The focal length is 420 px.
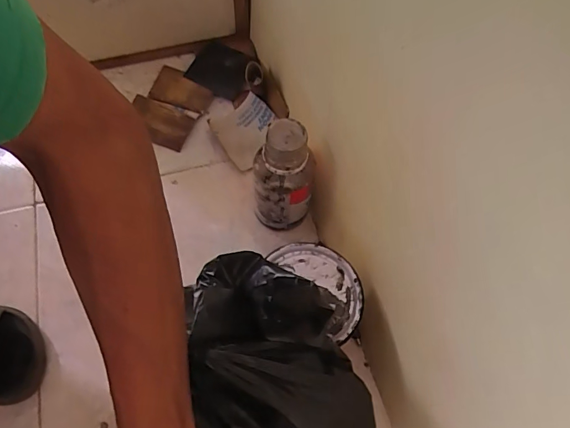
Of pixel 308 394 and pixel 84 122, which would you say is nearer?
pixel 84 122

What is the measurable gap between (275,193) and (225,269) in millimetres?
128

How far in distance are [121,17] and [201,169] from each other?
0.940ft

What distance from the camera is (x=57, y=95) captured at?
20.7 centimetres

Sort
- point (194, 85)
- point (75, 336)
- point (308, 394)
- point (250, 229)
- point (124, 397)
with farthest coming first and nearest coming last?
1. point (194, 85)
2. point (250, 229)
3. point (75, 336)
4. point (308, 394)
5. point (124, 397)

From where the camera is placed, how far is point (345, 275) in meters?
0.417

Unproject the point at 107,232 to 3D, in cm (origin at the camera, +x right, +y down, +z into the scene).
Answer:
(-9.6, 1.0, 21.9)

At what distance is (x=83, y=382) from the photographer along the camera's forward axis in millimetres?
465

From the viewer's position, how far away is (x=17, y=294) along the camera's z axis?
516mm

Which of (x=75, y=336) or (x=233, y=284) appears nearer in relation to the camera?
(x=233, y=284)

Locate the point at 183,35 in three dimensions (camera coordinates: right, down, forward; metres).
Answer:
(-0.195, -0.341, 0.785)

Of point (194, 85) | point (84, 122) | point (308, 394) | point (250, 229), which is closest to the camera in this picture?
point (84, 122)

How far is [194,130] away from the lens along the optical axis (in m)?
0.638

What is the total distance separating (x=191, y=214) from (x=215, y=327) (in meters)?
0.261

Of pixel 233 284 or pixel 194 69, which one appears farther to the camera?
pixel 194 69

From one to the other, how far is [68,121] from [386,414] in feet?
1.467

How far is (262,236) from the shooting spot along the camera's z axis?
57.4 centimetres

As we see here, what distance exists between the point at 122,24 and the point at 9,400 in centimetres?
57.0

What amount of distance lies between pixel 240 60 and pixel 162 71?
14.2 cm

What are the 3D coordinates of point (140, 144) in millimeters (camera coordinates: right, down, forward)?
(-89, -43, 251)

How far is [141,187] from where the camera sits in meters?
0.244

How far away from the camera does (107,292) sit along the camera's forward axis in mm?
236

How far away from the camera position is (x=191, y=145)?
637 mm
